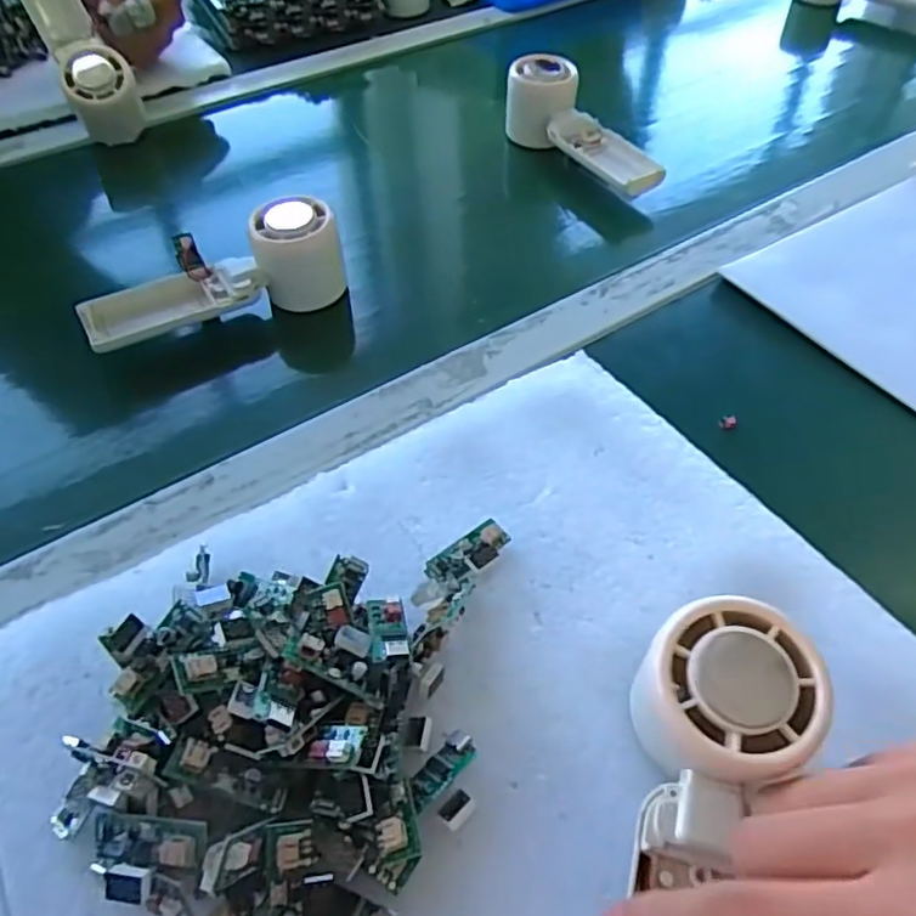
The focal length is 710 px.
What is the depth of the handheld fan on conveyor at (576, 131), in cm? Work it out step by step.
Endpoints: (512, 61), (631, 199)
Physical size ~ 14.4 cm
Apparent size = sqrt((631 - 512)**2 + (199 - 61)**2) = 182 px
Distance = focal length * physical size / apparent size = 710 * 14.4 / 182 = 56.2 cm
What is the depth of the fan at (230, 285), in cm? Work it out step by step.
Endpoints: (75, 305), (343, 253)
Physical size ~ 17.3 cm
Apparent size = sqrt((343 - 75)**2 + (305 - 253)**2) = 273 px
Distance = focal length * physical size / apparent size = 710 * 17.3 / 273 = 45.0 cm
